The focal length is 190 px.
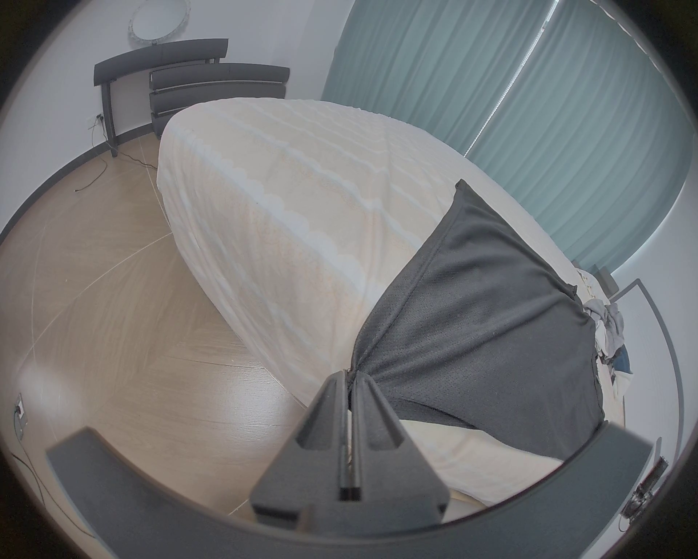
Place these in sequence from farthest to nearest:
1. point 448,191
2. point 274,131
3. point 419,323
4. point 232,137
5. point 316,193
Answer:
point 448,191
point 274,131
point 232,137
point 316,193
point 419,323

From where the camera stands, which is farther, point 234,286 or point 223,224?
point 234,286

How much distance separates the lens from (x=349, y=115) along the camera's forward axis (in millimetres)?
436

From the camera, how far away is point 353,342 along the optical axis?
4.94 inches

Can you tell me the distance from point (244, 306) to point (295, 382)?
0.120m

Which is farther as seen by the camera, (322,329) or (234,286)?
(234,286)

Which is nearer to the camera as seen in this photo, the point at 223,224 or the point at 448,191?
the point at 223,224

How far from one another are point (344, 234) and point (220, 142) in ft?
0.666

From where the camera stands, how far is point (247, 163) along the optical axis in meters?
0.159

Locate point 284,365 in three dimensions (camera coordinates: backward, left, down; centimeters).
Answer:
(-21.9, 8.1, 10.9)

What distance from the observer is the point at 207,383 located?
352 mm

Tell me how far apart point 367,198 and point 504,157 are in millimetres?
1677

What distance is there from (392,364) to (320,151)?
0.249 metres

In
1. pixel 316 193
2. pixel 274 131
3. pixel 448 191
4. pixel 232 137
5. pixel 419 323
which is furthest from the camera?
pixel 448 191

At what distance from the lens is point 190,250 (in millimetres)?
277

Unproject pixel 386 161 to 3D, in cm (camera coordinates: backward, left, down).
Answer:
(-26.5, -6.1, -18.6)

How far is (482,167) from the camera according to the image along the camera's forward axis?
116.3 centimetres

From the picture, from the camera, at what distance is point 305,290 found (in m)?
0.135

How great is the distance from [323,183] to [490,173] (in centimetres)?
169.0

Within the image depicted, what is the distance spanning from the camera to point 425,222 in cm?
19.6

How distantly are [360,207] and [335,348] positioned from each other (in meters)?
0.123

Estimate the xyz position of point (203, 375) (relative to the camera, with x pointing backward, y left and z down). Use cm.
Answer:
(-35.7, 35.0, 23.3)

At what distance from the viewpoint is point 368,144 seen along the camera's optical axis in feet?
0.978
